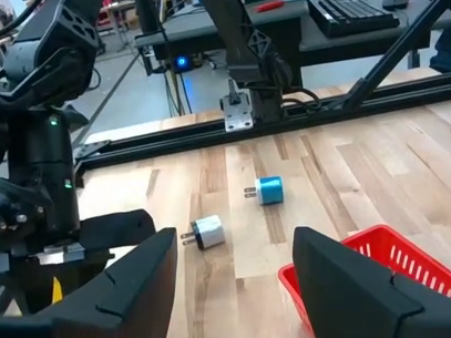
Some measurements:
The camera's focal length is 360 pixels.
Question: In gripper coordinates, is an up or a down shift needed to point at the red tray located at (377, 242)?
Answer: down

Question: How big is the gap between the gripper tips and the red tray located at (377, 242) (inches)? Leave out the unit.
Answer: 10.2

